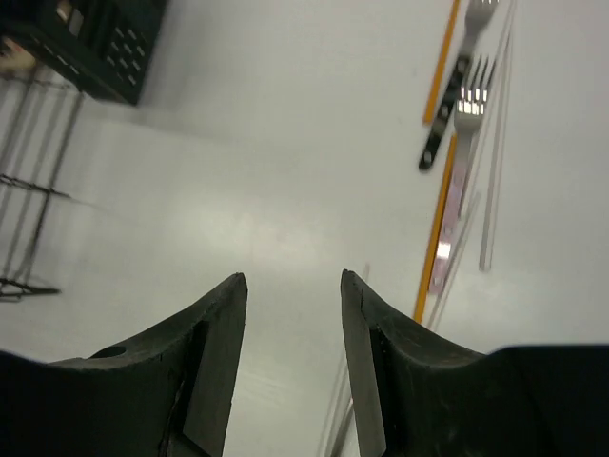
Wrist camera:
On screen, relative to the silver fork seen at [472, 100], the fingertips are lower.
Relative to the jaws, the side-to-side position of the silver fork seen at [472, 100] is 160 millimetres to the right.
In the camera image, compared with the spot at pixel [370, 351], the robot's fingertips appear higher.
